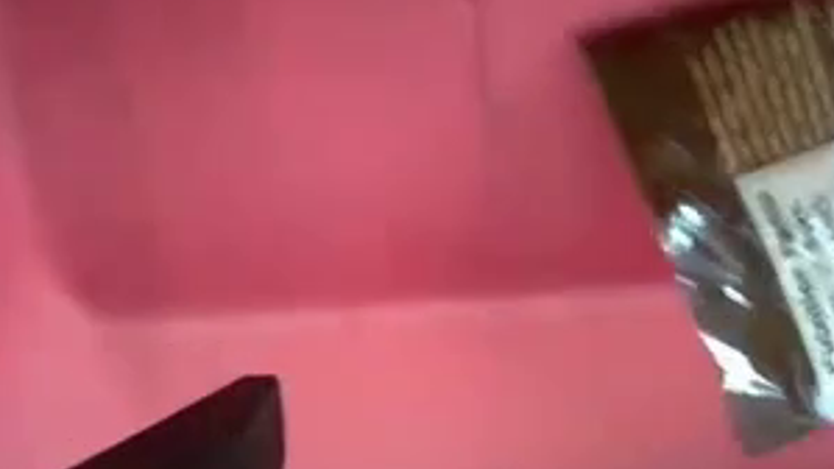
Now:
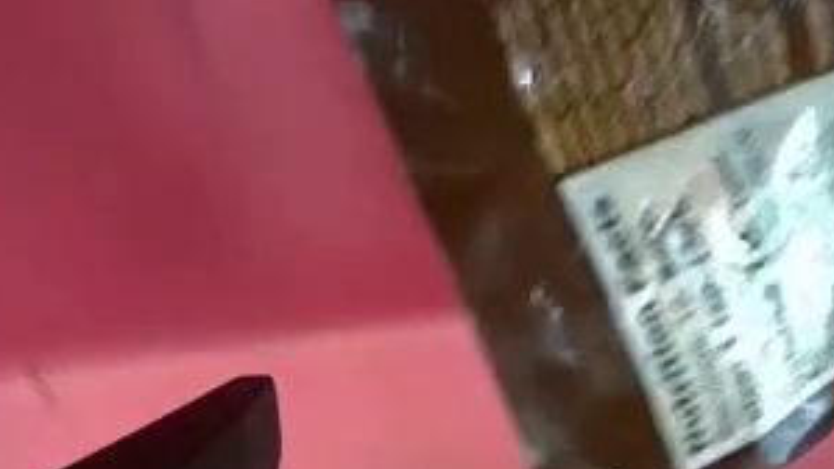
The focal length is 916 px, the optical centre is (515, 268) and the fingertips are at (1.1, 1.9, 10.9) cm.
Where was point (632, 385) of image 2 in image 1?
[787, 323]
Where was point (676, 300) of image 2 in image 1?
[817, 264]
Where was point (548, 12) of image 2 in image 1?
[727, 62]
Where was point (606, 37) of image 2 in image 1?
[768, 79]
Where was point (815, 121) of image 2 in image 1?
out of view
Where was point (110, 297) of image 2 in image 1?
[413, 256]
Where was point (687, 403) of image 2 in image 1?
[825, 337]
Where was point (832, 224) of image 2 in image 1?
out of view
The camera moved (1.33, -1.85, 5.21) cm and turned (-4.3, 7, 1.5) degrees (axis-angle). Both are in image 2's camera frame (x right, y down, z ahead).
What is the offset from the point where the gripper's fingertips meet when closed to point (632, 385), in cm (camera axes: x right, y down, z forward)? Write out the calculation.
In image 1: (787, 323)
Lens distortion: small
With the camera's turn undone = (787, 323) rotated by (4.3, -7, -1.5) degrees = (669, 248)
Shift in y = 248 - 385 = -137 px
Pixels from centre = 248 - 268 = -20 px
Depth = (focal length * move down - pixels from centre * move ahead) / shift = (916 * (-1.85) - (-20) * 5.21) / (-137) = (-1694.6 - (-104.2)) / (-137) = -1590.4 / (-137) = 11.6 cm
Right of the camera = (x - centre x) * depth / focal length = (632 - 515) * 11.6 / 916 = 1.5 cm
Down from the camera = (y - centre y) * depth / focal length = (385 - 268) * 11.6 / 916 = 1.5 cm
Offset = (right, down, depth) - fingertips = (1.5, 1.5, 11.6) - (1.1, 1.9, 10.9) = (0.4, -0.4, 0.7) cm
Would closing now pinch that exact spot? maybe
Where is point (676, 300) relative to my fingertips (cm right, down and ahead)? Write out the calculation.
In image 1: (817, 264)
Lens distortion: small
With the camera's turn undone = (817, 264) rotated by (4.3, -7, -1.5) degrees = (697, 190)
Shift in y = 190 - 300 = -110 px
Pixels from centre = 190 - 268 = -78 px
Depth = (focal length * move down - pixels from centre * move ahead) / shift = (916 * (-1.85) - (-78) * 5.21) / (-110) = (-1694.6 - (-406.38)) / (-110) = -1288.22 / (-110) = 11.7 cm
Right of the camera = (x - centre x) * depth / focal length = (676 - 515) * 11.7 / 916 = 2.1 cm
Down from the camera = (y - centre y) * depth / focal length = (300 - 268) * 11.7 / 916 = 0.4 cm
Offset = (right, down, depth) - fingertips = (2.1, 0.4, 11.7) - (1.1, 1.9, 10.9) = (1.0, -1.5, 0.8) cm
Would closing now pinch that exact spot? maybe
